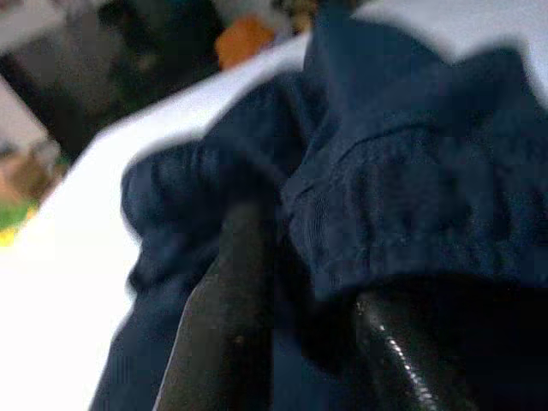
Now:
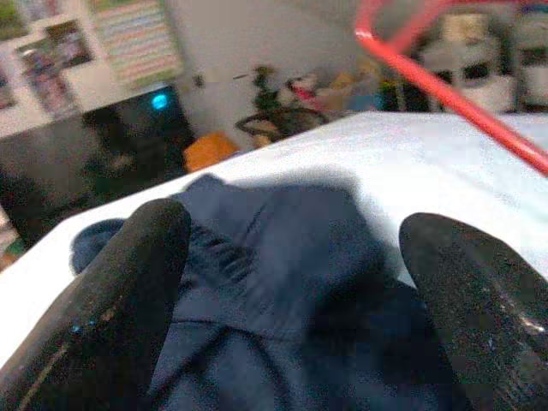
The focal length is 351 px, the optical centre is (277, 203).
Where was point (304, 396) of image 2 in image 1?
out of view
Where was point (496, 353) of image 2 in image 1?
on the gripper
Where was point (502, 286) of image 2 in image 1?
on the gripper
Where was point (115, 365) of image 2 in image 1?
on the gripper
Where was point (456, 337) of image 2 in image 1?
on the gripper
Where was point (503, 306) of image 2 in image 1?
on the gripper
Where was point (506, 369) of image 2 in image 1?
on the gripper
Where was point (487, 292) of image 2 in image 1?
on the gripper
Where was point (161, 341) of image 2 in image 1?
on the gripper
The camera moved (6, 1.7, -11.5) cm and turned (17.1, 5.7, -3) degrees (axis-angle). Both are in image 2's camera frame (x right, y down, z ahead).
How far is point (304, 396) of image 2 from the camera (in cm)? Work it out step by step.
In image 1: out of view, so can't triangulate
Depth ≈ 13.6 cm
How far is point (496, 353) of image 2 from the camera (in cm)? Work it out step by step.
In image 1: it moves with the camera, so can't triangulate
Depth ≈ 6.3 cm
